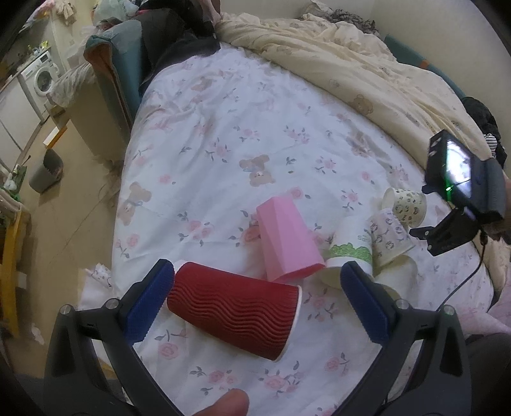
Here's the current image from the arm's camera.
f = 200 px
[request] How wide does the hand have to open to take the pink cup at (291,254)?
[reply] roughly 55 millimeters
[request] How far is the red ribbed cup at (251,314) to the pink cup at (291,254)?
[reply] roughly 74 millimeters
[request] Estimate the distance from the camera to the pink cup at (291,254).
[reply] roughly 194 millimeters
